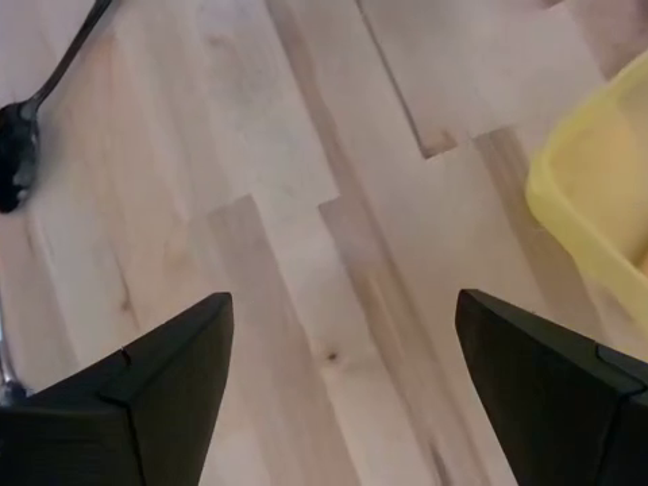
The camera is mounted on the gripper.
The yellow tray @ [614, 176] is at a depth of 20.0 cm.
The surface at [393, 294] is at a depth of 21.8 cm.
The surface at [267, 60] is at a depth of 23.4 cm.
